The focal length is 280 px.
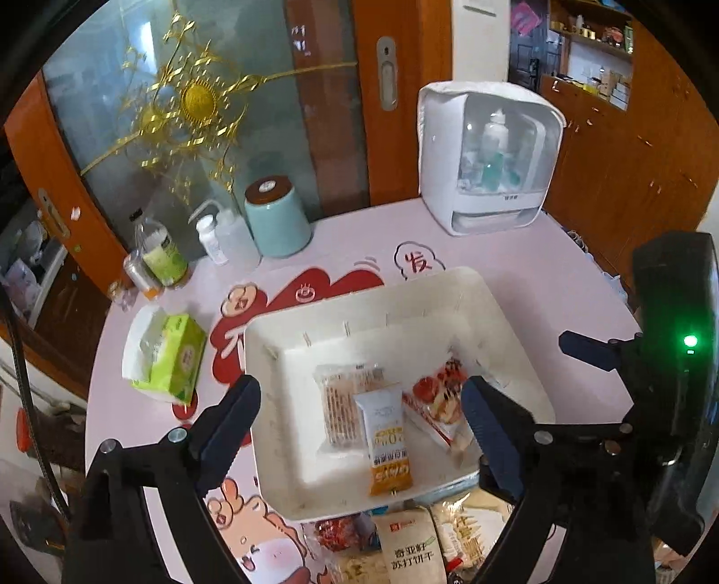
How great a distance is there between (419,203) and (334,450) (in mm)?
534

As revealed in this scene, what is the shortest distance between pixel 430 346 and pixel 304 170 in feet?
1.418

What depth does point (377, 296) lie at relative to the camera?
354 millimetres

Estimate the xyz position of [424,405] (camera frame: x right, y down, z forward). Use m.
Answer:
(0.081, 0.121, 0.310)

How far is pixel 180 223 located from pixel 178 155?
6.43 inches

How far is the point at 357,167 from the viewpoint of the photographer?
1.821 feet

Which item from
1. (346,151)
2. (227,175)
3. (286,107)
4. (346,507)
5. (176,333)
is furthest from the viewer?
(346,151)

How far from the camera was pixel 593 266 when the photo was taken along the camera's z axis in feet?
1.477

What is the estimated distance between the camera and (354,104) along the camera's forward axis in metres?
0.438

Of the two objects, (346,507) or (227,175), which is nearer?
(346,507)

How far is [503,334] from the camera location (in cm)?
30.8

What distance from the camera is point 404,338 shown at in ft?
1.299

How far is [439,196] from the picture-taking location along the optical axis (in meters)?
0.472

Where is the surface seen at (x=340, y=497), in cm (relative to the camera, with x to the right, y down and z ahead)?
(-1.9, 22.6, 26.8)

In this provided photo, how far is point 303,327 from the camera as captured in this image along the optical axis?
14.42 inches

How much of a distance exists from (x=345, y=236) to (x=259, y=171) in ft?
0.747

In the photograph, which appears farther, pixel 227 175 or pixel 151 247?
pixel 227 175

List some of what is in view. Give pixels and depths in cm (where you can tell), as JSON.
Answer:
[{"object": "green tissue pack", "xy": [173, 357], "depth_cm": 33.2}, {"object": "clear cracker pack", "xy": [342, 404]}, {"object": "teal canister", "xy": [277, 216], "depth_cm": 44.8}, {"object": "white tray", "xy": [479, 320], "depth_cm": 36.0}]
